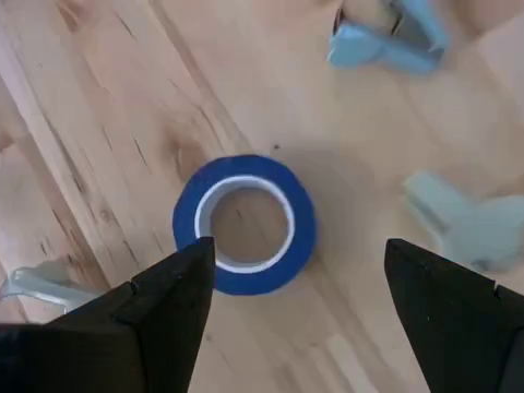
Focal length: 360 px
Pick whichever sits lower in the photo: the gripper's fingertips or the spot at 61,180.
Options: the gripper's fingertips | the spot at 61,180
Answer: the gripper's fingertips
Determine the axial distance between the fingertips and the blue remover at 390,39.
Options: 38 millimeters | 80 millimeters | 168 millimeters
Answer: 80 millimeters
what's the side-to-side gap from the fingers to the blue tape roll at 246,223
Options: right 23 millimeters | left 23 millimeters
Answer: left 23 millimeters
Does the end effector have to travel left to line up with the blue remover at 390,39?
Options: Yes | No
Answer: No
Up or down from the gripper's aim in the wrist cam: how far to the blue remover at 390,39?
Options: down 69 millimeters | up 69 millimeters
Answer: up 69 millimeters
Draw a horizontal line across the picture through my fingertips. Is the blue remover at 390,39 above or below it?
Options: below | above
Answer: above
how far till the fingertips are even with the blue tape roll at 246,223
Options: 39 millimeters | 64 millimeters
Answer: 64 millimeters
